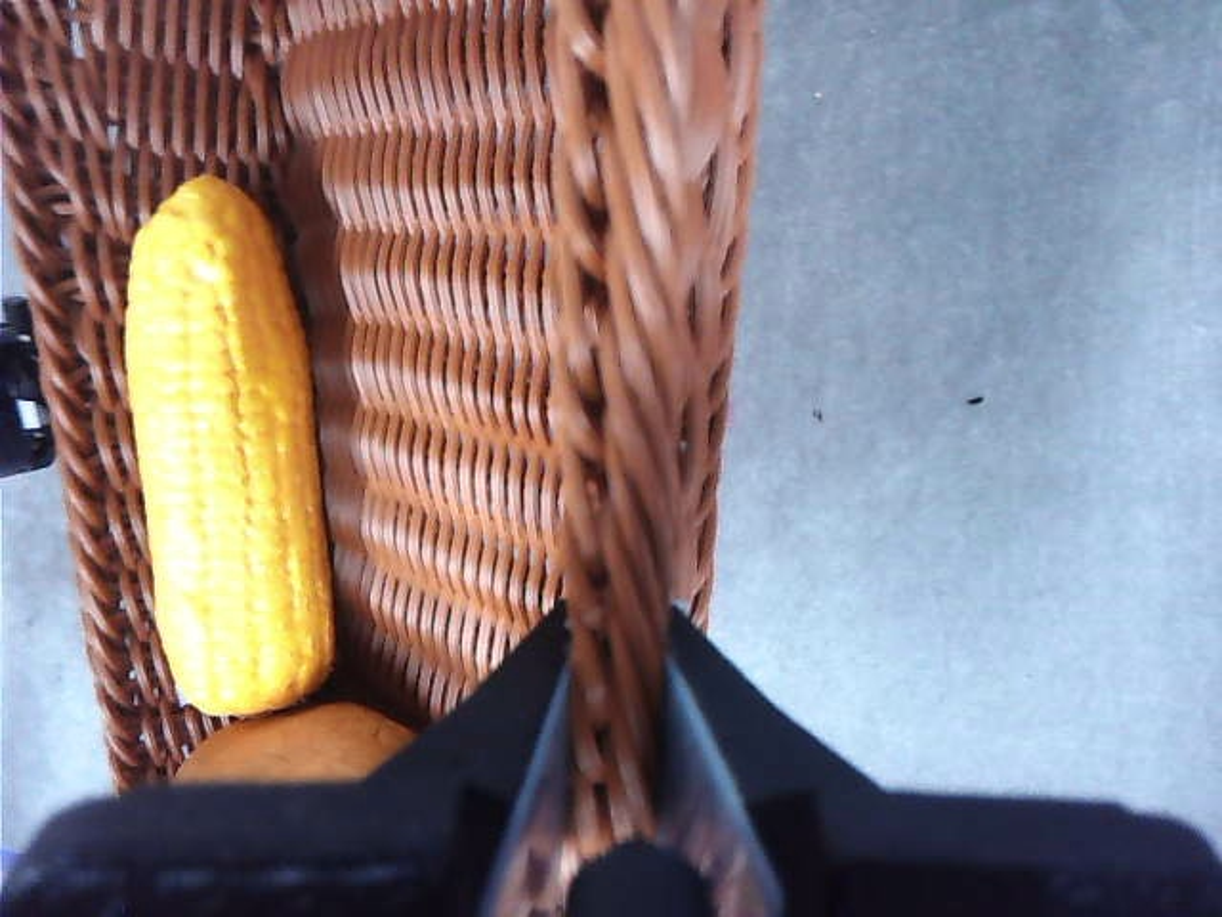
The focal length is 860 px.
Q: How far is the brown potato at column 294, row 746 located from the yellow corn cob at column 226, row 440?
[A] 3.6 cm
[B] 16.9 cm
[C] 7.8 cm
A: [C]
Q: Can you estimate how long the yellow corn cob is?
[A] 3.2 cm
[B] 6.6 cm
[C] 13.5 cm
A: [C]
